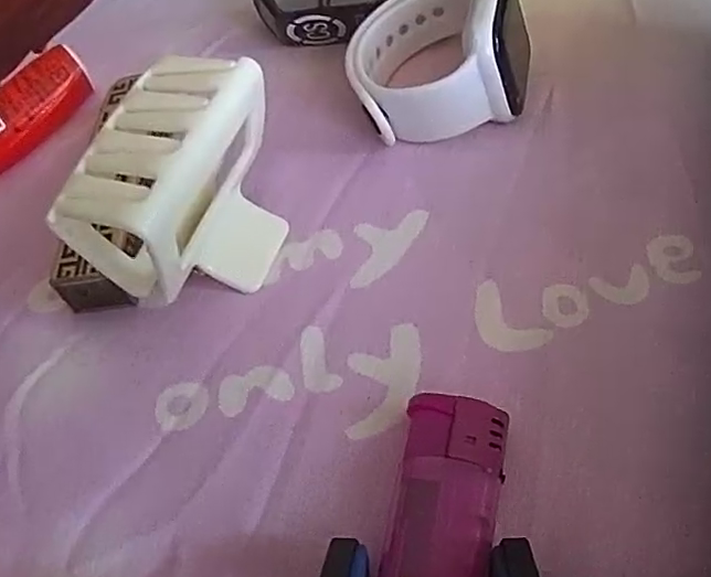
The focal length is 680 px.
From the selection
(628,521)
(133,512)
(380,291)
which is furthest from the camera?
(380,291)

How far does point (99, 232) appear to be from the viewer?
13.6 centimetres

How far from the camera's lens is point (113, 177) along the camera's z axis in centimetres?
13.8

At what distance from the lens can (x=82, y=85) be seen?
219 mm

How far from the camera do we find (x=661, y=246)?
15.1 centimetres

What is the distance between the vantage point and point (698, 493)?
0.382 feet

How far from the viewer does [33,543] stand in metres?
0.135

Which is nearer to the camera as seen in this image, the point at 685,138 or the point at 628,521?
the point at 628,521

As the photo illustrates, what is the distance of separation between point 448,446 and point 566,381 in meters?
0.032

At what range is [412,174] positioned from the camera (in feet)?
0.579

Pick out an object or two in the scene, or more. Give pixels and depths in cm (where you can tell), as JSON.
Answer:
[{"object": "cream hair clip", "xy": [166, 178], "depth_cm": 13.2}, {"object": "translucent pink lighter", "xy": [447, 473], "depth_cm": 11.9}, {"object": "white smartwatch", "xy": [441, 67]}]

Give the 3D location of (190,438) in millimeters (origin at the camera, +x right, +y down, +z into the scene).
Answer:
(-37, 32, 145)

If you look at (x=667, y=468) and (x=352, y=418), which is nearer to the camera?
(x=667, y=468)

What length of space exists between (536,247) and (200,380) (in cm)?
8.4

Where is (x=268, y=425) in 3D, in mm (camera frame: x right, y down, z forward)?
(-19, 29, 143)

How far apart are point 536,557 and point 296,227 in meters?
0.100

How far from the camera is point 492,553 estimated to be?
0.364ft

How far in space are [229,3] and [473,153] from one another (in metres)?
0.127
